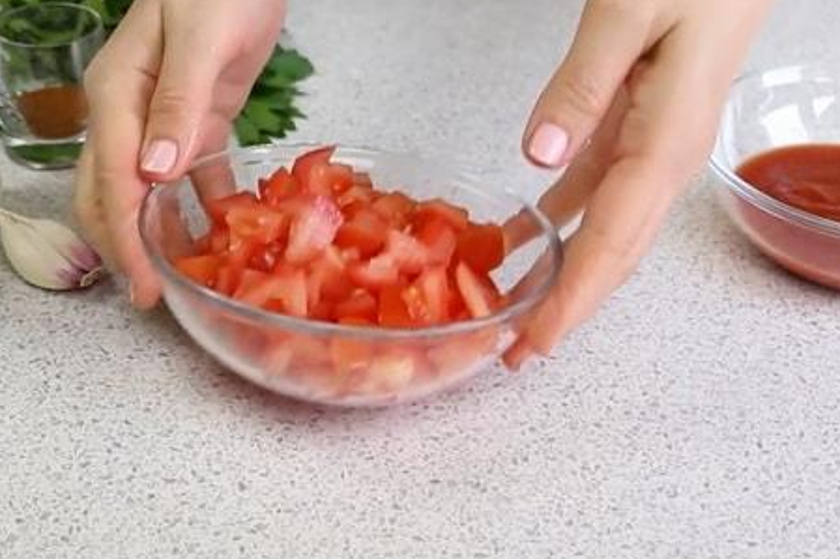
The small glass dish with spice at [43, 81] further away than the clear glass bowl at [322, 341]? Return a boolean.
true
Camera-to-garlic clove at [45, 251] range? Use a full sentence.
The garlic clove at [45, 251] is at a depth of 0.701 m.
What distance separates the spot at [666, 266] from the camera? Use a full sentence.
The depth of the spot at [666, 266] is 0.740 m.
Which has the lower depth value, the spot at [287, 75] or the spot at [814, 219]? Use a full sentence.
In the depth comparison of the spot at [287, 75] and the spot at [814, 219], the closer one is the spot at [814, 219].
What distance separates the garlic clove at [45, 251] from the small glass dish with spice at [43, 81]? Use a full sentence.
The segment joining the garlic clove at [45, 251] and the small glass dish with spice at [43, 81] has a length of 0.090 m.
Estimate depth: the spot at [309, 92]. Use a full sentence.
The photo places the spot at [309, 92] at a depth of 0.832 m.
